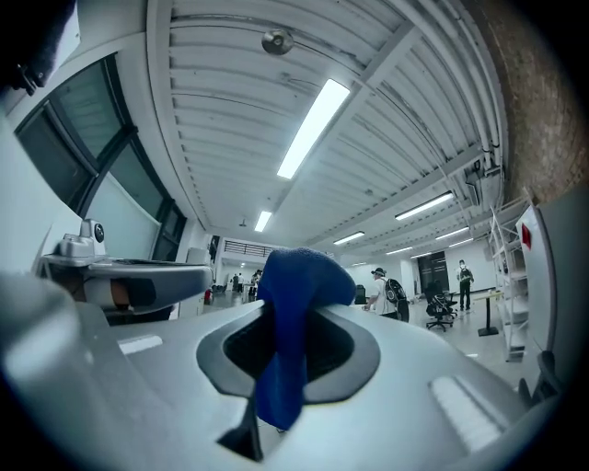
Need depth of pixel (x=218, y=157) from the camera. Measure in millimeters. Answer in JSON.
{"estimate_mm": 1681}
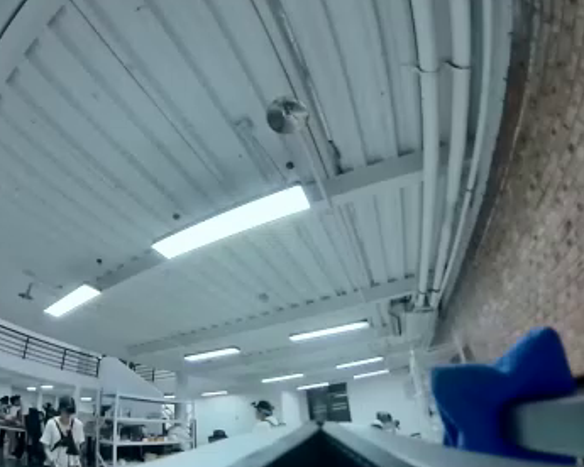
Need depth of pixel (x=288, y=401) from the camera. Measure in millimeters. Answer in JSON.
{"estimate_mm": 4694}
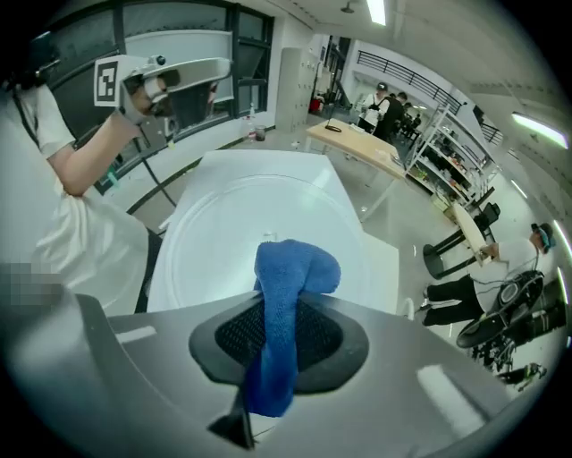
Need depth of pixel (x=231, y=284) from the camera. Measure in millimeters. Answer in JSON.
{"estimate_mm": 145}
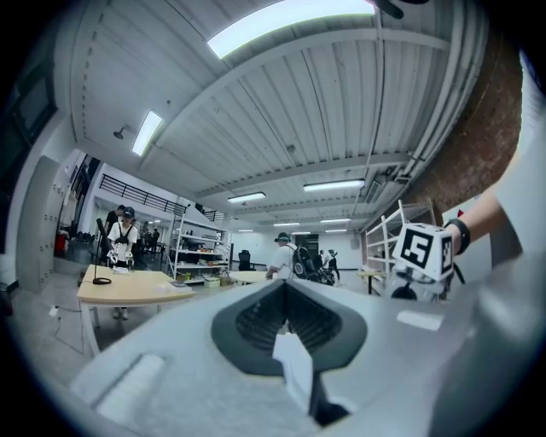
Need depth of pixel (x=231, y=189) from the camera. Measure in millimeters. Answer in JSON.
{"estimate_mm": 3045}
